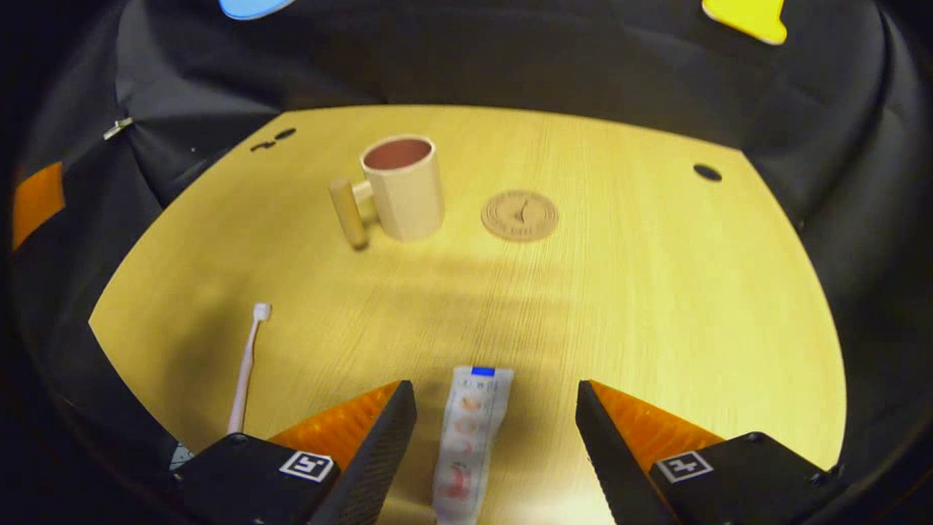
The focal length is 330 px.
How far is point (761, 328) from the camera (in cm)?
26.0
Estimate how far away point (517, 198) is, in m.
0.420
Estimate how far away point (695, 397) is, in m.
0.220
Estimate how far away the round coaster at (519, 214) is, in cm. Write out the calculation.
Real size ≈ 9.5 cm
Edges: (481, 216), (558, 216)
Size in pixels = 558 - 481 = 77 px
Depth = focal length × real size / size in pixels = 330 × 9.5 / 77 = 40.7 cm
